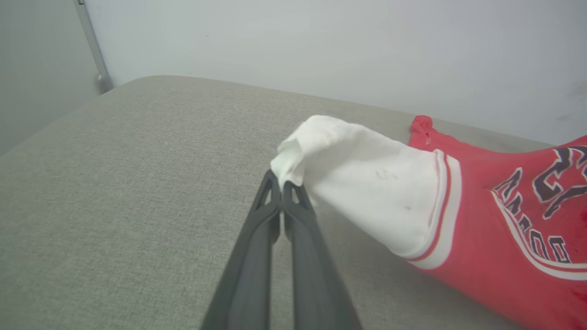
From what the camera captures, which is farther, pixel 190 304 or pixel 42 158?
pixel 42 158

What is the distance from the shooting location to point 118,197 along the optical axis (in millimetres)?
215

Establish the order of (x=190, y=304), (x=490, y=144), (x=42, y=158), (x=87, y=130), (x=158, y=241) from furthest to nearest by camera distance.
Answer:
1. (x=490, y=144)
2. (x=87, y=130)
3. (x=42, y=158)
4. (x=158, y=241)
5. (x=190, y=304)

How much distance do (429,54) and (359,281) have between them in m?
0.614

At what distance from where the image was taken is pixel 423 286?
19.0 centimetres

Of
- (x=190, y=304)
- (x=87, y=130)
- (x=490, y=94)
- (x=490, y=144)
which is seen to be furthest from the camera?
(x=490, y=94)

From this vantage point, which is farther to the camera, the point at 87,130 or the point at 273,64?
the point at 273,64

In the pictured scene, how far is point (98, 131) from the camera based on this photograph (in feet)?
0.949

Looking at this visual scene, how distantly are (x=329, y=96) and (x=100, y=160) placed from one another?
56.3 cm

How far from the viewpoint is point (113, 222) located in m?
0.196

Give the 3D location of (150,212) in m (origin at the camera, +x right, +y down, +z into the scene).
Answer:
(-0.133, 0.051, 0.207)

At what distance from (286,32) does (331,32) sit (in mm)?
115

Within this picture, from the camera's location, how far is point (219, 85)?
45.5cm

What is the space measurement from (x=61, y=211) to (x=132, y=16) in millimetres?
626

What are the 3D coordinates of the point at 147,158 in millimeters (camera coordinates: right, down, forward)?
(-167, 0, 257)

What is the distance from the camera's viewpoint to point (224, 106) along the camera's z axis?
0.378 m

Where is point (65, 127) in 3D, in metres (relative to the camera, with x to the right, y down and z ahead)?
(-0.315, -0.044, 0.297)

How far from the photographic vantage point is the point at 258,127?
1.091 feet

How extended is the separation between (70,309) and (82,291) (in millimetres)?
12

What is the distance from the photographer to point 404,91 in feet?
2.086

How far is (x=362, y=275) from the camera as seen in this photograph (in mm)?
191

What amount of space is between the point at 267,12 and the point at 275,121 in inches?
14.40

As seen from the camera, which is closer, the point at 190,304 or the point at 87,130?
the point at 190,304
